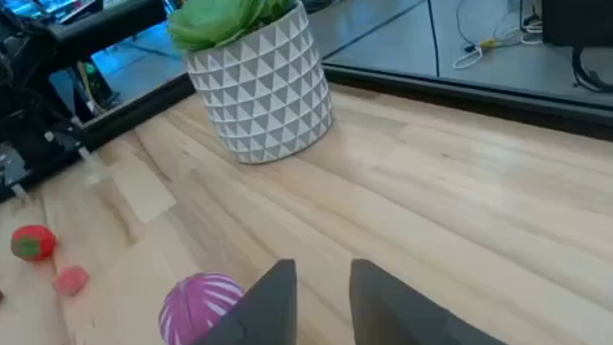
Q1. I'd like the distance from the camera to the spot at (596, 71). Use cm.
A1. 195.2 centimeters

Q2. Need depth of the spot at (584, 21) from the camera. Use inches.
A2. 80.7 inches

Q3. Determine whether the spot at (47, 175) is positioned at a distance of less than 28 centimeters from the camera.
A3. no

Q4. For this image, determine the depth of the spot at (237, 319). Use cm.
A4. 7.0 centimeters

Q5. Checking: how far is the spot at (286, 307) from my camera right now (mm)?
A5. 77 millimeters

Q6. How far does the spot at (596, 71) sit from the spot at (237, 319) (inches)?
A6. 91.8 inches

